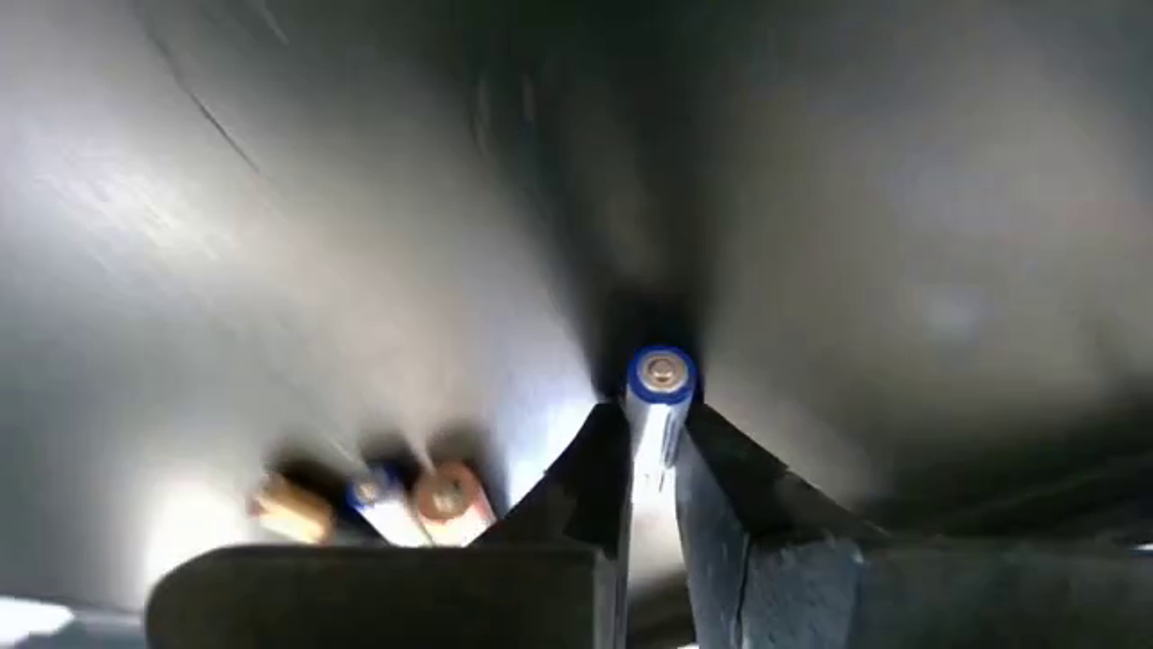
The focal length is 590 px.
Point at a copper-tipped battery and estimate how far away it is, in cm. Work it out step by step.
Location: (451, 498)
Opposite edges: (422, 520), (482, 490)
Span in the image = √((482 - 422)² + (520 - 490)²) = 67 px
Real span ≈ 1.3 cm
Depth = focal length · real span / span in the image = 590 · 1.3 / 67 = 11.4 cm
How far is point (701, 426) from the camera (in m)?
0.092
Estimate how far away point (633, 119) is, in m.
0.066
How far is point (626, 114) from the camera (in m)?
0.066
